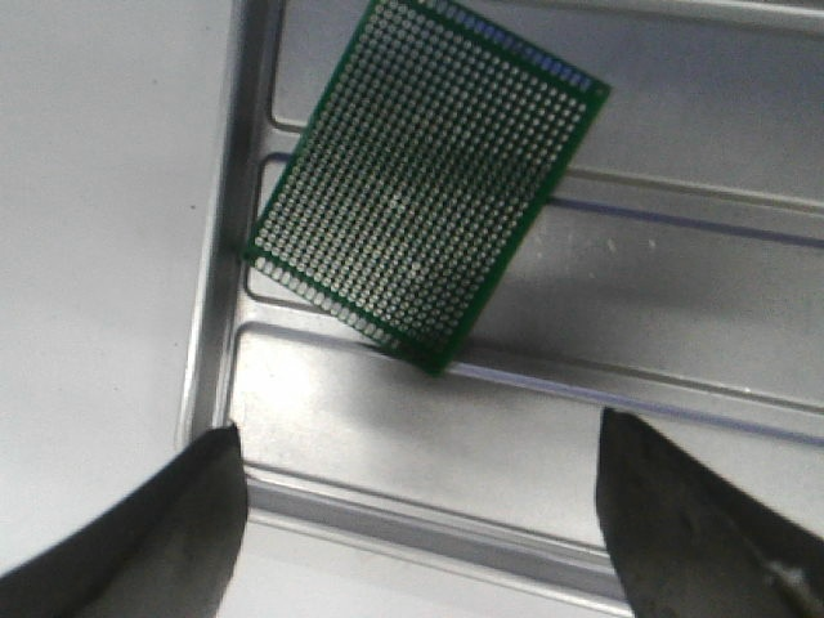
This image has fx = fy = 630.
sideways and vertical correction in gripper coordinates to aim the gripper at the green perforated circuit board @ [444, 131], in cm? right: 0.5 centimetres, up: 5.4 centimetres
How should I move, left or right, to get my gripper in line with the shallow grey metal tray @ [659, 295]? right
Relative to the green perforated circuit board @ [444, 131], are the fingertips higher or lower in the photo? lower
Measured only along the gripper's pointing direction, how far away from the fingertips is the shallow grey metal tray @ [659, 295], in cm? 4.4 centimetres
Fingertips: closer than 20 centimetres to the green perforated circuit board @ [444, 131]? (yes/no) yes
